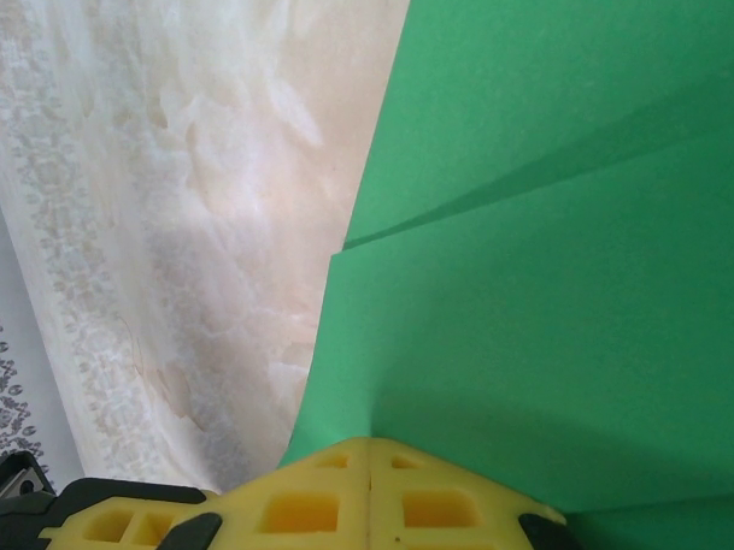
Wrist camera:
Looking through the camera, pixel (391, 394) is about 0.085 m away.
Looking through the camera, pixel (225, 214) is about 0.117 m away.
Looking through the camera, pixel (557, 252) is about 0.056 m away.
